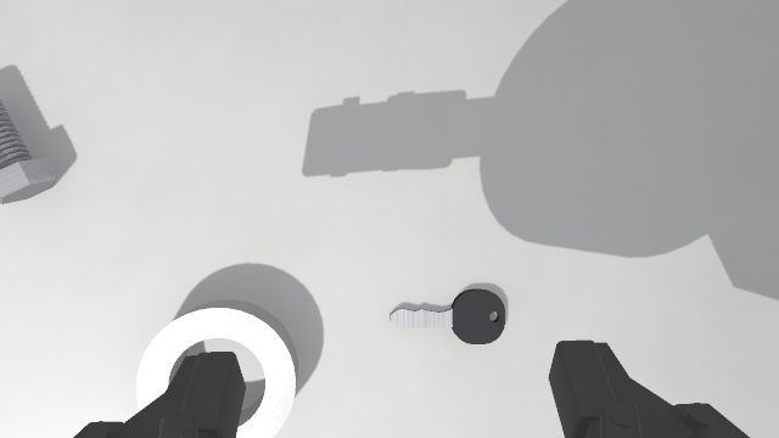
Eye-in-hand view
fingertips → the key at (460,316) (centimeters) = 9.1
fingertip-to-bolt at (20,166) lateral offset (centimeters) = 12.1 left
jaw tips to the bolt at (20,166) forward along the gripper's pointing direction (centimeters) = 7.7
the roll of tape at (244,330) offset left or right of the fingertips (centimeters) = 5.0 left
gap fingertips the spot at (533,276) (centimeters) = 10.9
TCP advance needed to reach the spot at (62,99) (centimeters) = 10.8
